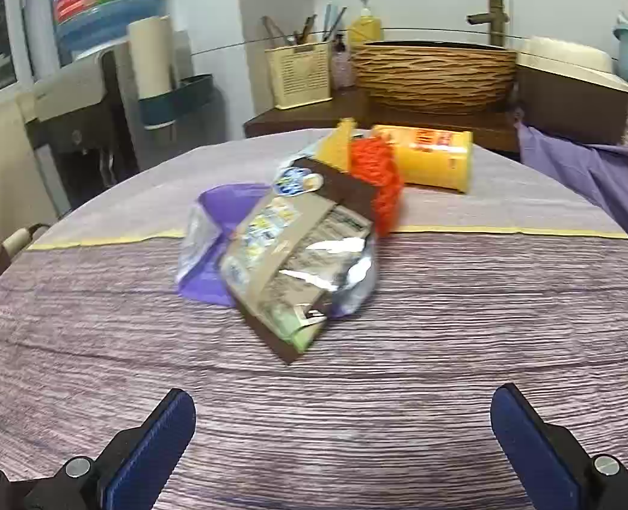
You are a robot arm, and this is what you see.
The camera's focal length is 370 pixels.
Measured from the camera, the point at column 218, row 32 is 741 mm away.
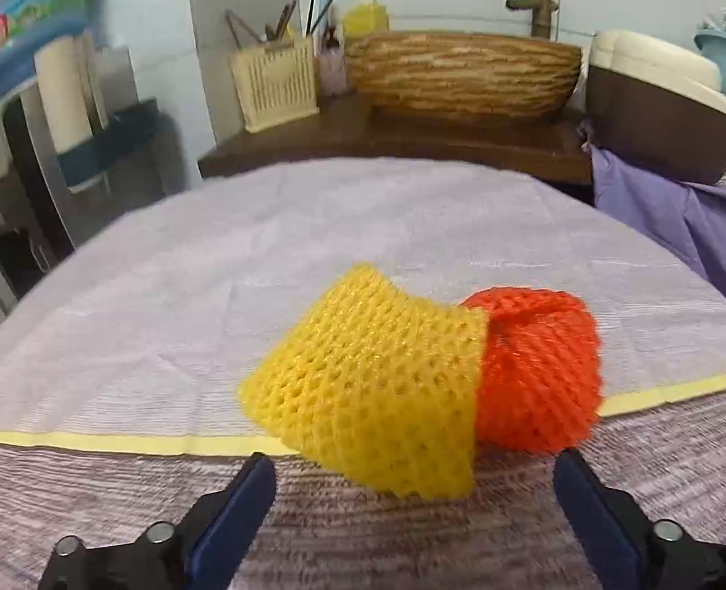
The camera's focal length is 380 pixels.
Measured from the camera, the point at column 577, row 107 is 513 mm away.
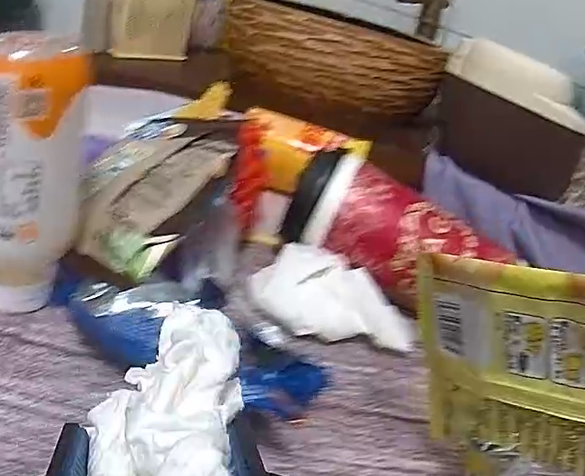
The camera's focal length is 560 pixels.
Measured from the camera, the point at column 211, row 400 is 125 mm away.
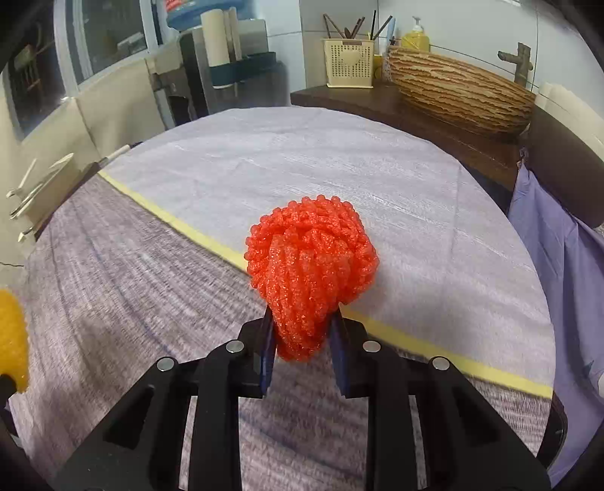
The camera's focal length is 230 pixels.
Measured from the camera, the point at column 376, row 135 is 300 mm away.
